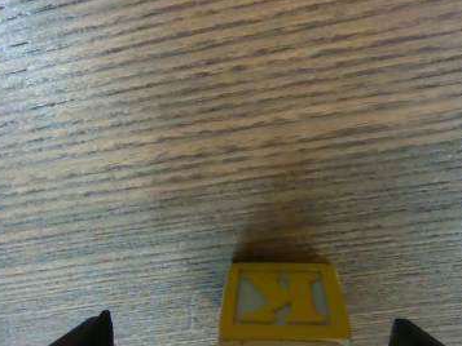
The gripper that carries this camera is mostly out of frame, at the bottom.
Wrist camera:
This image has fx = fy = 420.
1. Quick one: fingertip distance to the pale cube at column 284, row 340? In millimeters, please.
11 millimeters
